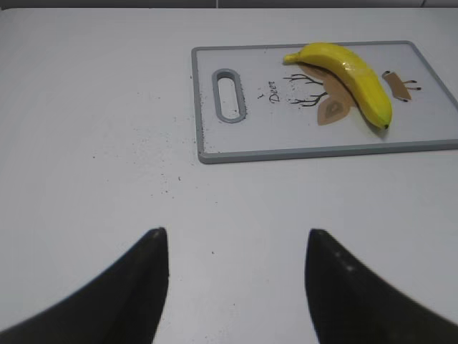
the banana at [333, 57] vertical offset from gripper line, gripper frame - 3.6 cm up
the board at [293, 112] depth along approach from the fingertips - 35.9 cm
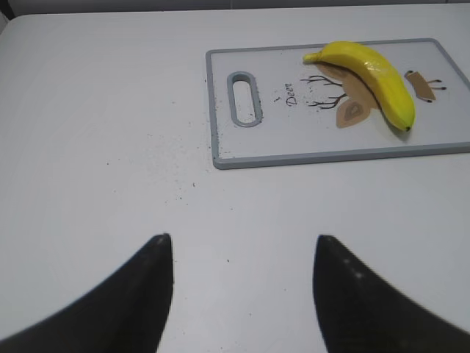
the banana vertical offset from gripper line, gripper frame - 1.6 cm up
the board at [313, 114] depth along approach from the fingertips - 35.8 cm
